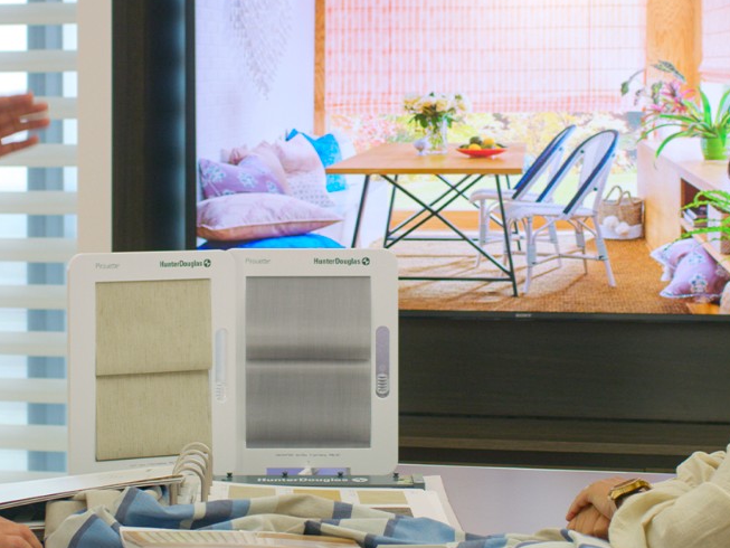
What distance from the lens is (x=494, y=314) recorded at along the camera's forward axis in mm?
3926

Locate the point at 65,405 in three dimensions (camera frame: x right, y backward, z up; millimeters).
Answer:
(-955, -3931, -419)

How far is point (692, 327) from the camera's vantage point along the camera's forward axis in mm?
3846

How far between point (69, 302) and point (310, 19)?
6.26ft

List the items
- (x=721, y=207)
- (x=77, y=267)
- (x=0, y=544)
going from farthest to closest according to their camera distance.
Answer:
1. (x=721, y=207)
2. (x=77, y=267)
3. (x=0, y=544)

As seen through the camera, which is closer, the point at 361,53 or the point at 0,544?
the point at 0,544

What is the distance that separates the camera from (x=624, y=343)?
3.88 m

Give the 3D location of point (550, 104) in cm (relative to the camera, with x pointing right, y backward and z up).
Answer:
(58, -393, 53)

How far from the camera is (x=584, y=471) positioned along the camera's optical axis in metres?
3.77

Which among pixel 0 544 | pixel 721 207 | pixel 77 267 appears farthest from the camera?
pixel 721 207

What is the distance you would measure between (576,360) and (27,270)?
1769 mm

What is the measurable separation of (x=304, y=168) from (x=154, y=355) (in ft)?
5.79

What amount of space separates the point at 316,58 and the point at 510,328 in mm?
1068

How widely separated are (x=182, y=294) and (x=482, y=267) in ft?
5.65

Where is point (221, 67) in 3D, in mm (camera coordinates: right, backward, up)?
(-469, -4061, 676)

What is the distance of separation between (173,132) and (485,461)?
4.69ft

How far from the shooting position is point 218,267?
2418mm

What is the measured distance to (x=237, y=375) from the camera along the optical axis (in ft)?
7.95

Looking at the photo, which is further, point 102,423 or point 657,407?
point 657,407

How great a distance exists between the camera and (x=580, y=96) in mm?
3913

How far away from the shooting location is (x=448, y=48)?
395 centimetres

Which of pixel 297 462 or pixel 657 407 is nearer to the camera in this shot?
pixel 297 462

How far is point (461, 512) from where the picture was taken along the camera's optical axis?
3725 millimetres
